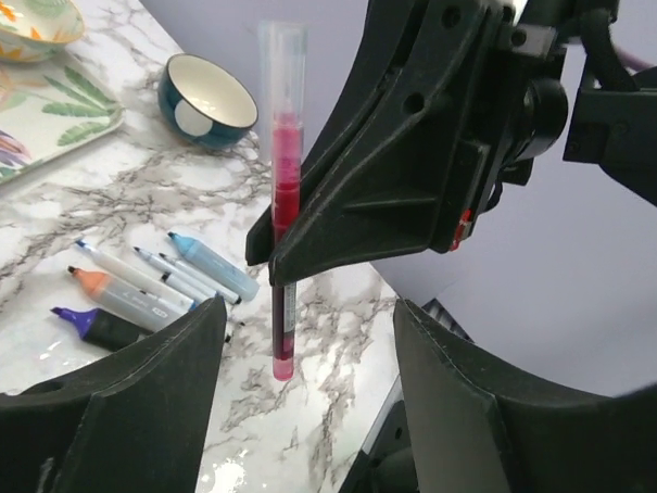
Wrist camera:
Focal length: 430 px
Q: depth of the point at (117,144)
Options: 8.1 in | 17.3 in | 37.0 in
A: 17.3 in
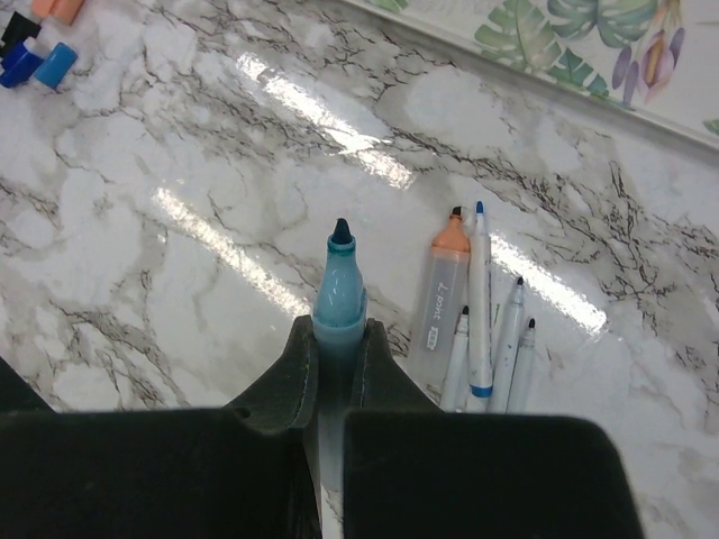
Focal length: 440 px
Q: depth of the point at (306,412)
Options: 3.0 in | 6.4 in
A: 3.0 in
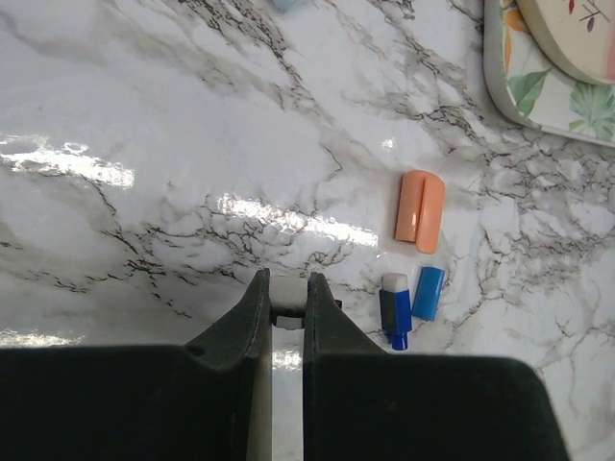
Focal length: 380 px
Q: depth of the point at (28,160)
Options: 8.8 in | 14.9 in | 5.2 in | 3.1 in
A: 5.2 in
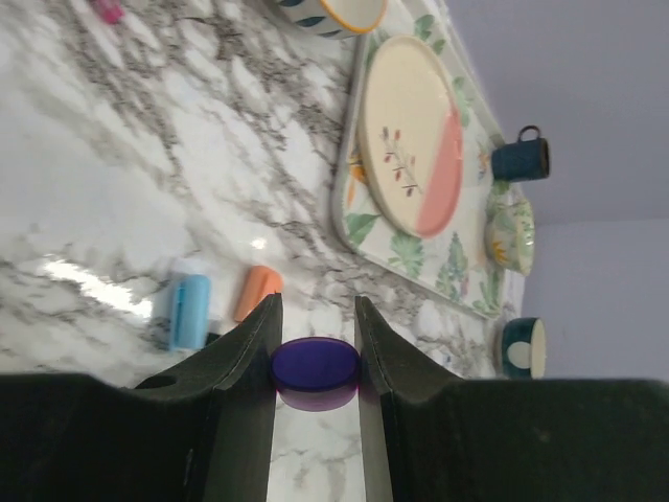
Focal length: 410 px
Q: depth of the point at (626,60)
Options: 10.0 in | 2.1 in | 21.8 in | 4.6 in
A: 21.8 in
